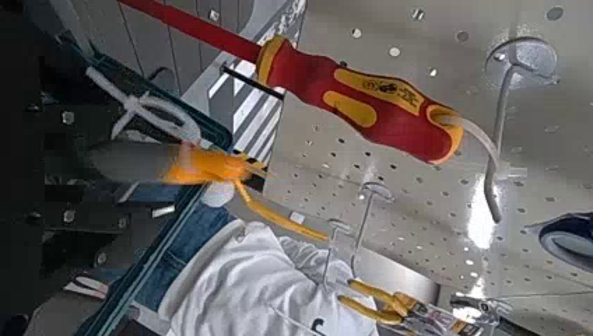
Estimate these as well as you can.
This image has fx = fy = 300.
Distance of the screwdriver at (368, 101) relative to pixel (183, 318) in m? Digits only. 0.80
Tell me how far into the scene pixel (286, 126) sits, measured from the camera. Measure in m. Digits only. 0.33
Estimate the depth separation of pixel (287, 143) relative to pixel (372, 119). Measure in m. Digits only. 0.22
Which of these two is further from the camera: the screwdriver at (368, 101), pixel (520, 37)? pixel (520, 37)
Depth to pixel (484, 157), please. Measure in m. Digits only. 0.24
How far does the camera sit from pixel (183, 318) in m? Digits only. 0.75
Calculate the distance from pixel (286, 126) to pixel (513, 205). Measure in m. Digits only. 0.23
